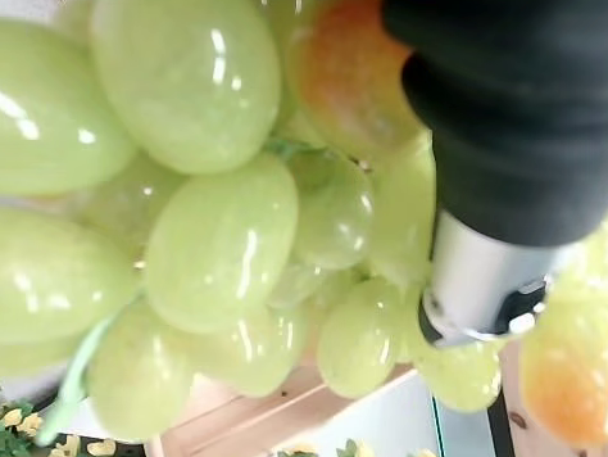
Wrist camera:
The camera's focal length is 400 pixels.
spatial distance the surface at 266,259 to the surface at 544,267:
0.051 metres
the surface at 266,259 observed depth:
0.080 metres
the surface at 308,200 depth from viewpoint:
0.098 metres
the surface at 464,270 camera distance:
0.075 metres
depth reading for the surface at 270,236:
0.080 metres
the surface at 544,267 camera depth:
0.069 metres
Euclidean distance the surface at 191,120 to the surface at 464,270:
0.056 metres
